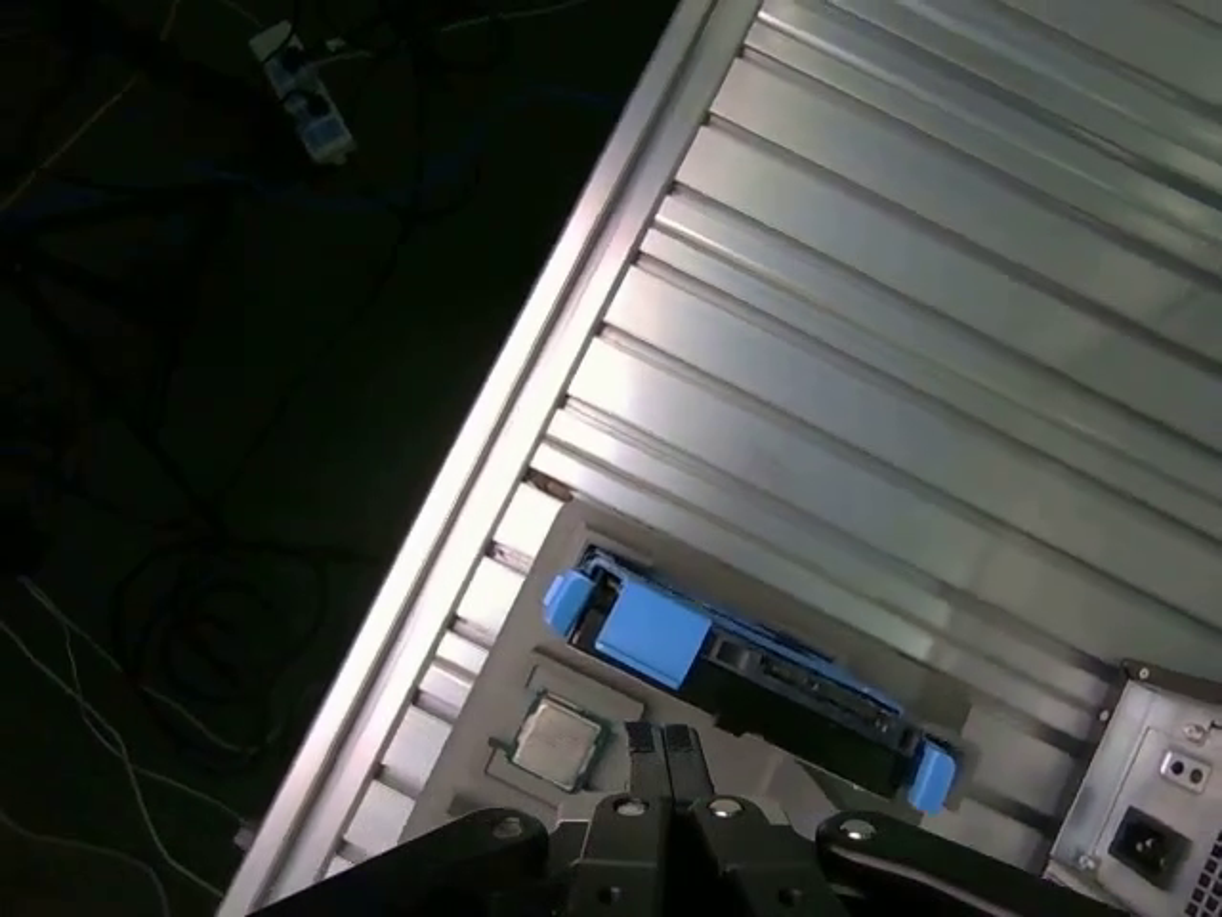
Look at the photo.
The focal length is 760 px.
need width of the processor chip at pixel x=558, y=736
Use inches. approximately 1.5 inches
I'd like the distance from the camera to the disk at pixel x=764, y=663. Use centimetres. approximately 21.0 centimetres
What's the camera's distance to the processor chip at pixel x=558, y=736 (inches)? approximately 13.4 inches
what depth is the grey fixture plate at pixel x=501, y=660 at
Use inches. approximately 13.9 inches
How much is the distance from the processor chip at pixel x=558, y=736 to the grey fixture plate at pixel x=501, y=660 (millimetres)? approximately 44 millimetres
